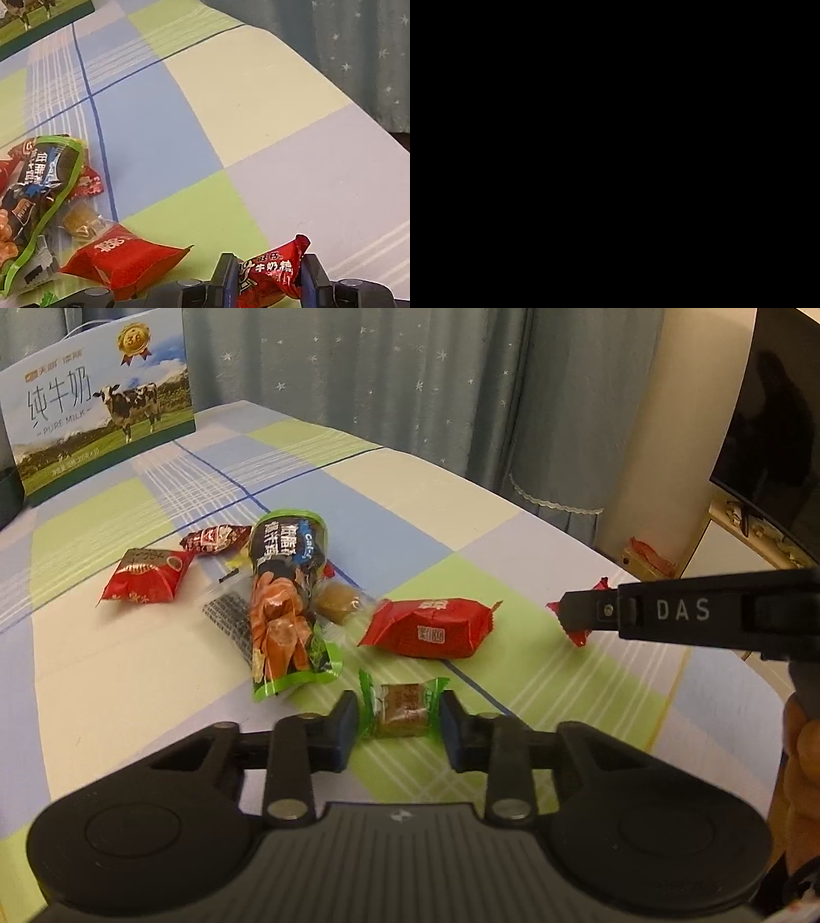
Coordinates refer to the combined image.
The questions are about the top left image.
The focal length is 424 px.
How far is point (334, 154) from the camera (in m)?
0.254
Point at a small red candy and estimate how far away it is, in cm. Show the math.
Location: (269, 275)
Opposite edges: (261, 254), (279, 301)
Span in the image = sqrt((279 - 261)^2 + (301 - 254)^2) = 50 px
Real span ≈ 1.7 cm
Depth = focal length * real span / span in the image = 424 * 1.7 / 50 = 14.4 cm
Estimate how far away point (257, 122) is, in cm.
29.3
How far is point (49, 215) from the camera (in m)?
0.232
